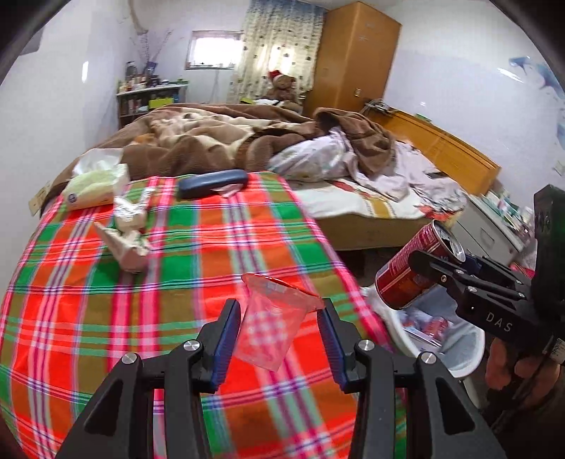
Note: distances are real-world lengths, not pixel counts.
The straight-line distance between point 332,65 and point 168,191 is 224 cm.
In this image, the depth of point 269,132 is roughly 73 cm.
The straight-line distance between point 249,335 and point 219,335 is 3 cm.
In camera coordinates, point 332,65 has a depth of 157 cm.
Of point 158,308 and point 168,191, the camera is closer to point 158,308.
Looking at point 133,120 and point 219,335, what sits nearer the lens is point 219,335.
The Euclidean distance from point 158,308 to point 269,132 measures 72 cm.
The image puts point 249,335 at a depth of 11 cm.
